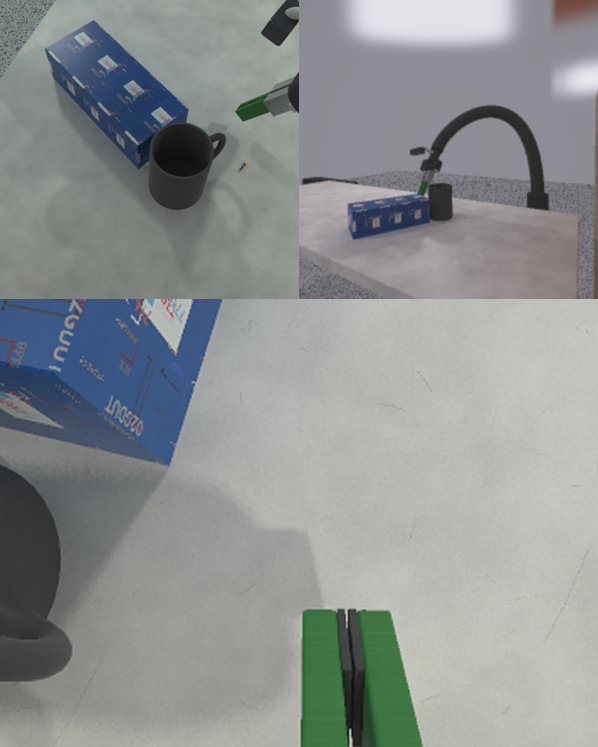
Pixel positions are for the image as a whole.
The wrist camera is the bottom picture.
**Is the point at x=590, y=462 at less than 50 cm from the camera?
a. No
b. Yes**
b. Yes

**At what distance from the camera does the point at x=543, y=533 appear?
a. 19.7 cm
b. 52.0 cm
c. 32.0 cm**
a. 19.7 cm

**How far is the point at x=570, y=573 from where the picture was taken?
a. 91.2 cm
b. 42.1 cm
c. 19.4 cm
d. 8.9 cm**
c. 19.4 cm

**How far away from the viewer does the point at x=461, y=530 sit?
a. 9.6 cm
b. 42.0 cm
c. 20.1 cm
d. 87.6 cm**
c. 20.1 cm

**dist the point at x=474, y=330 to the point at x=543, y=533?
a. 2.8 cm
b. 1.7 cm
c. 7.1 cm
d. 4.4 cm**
c. 7.1 cm

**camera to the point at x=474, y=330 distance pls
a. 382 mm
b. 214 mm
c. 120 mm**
b. 214 mm

